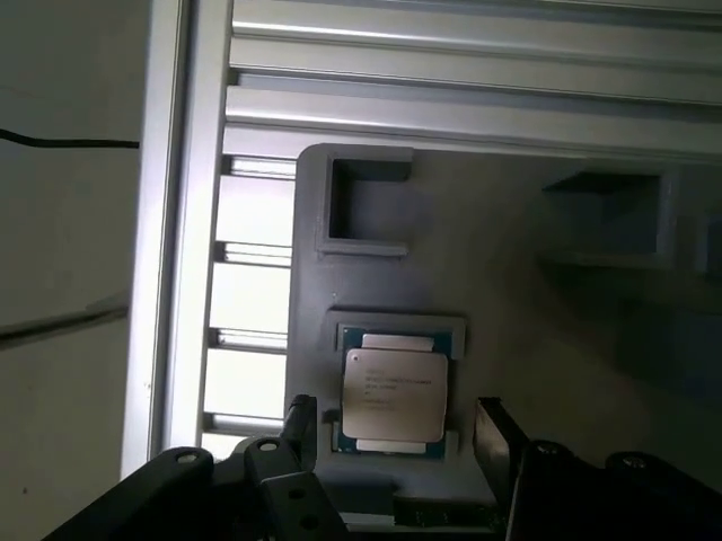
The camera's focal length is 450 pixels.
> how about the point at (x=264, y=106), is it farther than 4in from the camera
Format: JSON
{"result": true}
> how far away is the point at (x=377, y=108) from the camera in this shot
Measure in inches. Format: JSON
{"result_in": 7.8}
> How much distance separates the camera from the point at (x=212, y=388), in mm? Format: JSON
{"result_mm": 204}
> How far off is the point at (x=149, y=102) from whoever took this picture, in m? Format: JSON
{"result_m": 0.199}
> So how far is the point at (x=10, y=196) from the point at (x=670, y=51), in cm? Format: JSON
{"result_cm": 127.2}
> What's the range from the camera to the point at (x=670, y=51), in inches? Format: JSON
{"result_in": 7.7}
